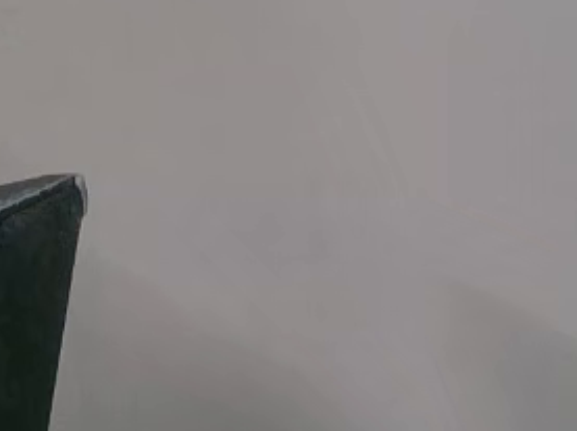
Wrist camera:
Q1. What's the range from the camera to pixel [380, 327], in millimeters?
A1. 137 mm

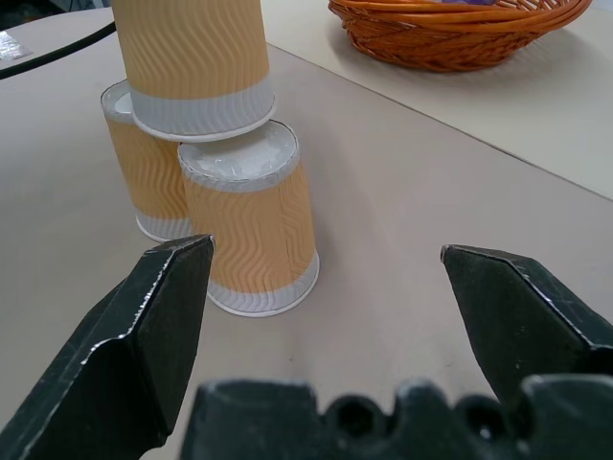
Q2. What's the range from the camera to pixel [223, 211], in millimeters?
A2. 167 mm

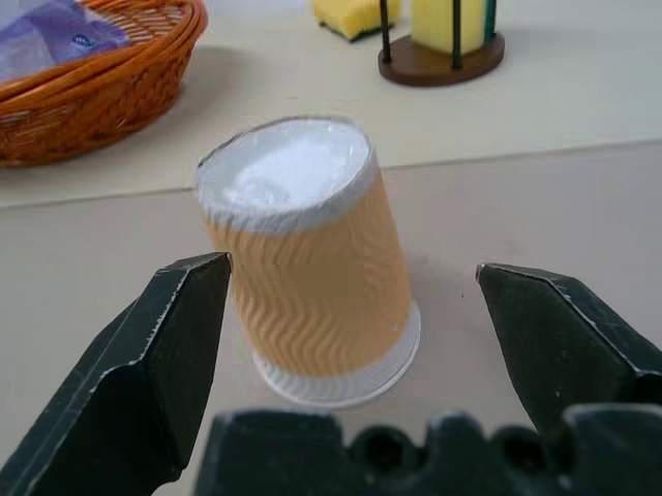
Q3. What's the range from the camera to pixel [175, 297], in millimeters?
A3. 69 mm

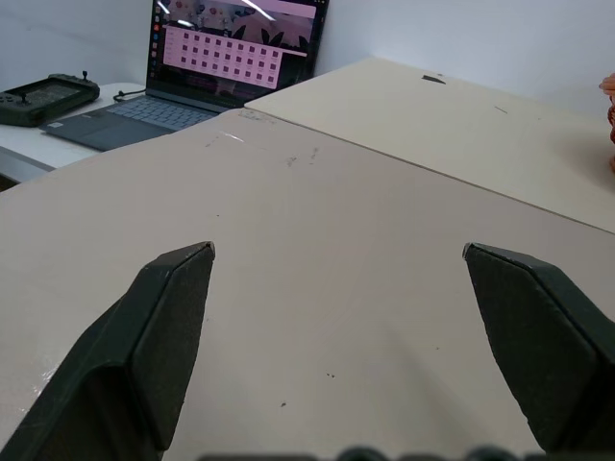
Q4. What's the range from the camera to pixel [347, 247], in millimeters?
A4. 190 mm

